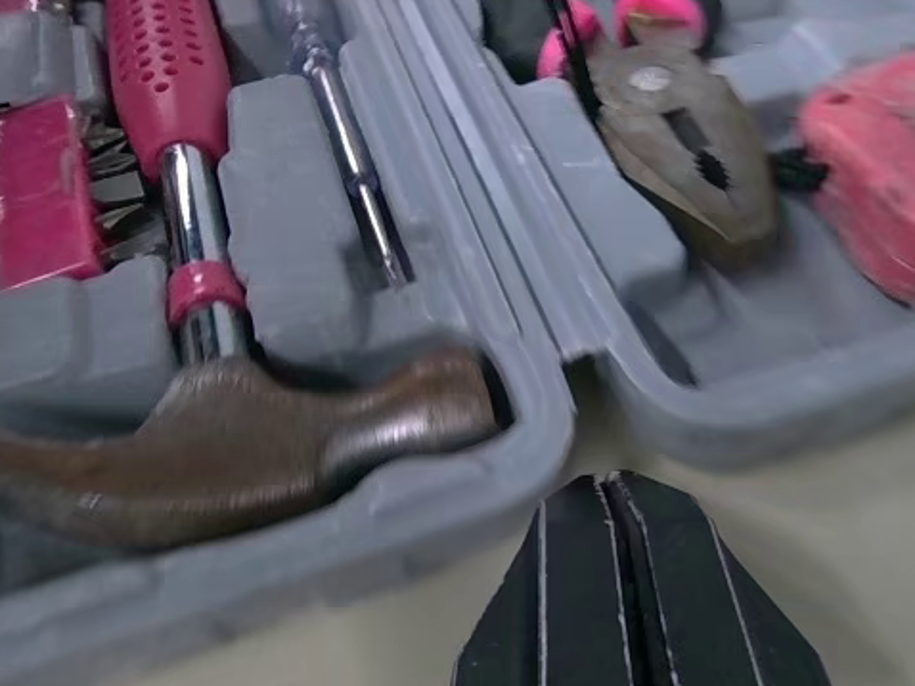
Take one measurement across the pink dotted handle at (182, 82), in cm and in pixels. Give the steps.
Actual span: about 2.1 cm
Opposite edges: (113, 87), (227, 80)
Apparent span = sqrt((227 - 113)^2 + (87 - 80)^2) = 114 px
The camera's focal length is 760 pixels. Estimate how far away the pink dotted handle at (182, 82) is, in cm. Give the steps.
Distance = focal length * actual span / apparent span = 760 * 2.1 / 114 = 14.0 cm
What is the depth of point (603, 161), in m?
0.13
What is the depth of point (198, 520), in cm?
9.6
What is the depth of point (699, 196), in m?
0.13
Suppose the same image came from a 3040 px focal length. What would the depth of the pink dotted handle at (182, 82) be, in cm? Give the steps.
Distance = focal length * actual span / apparent span = 3040 * 2.1 / 114 = 56.0 cm
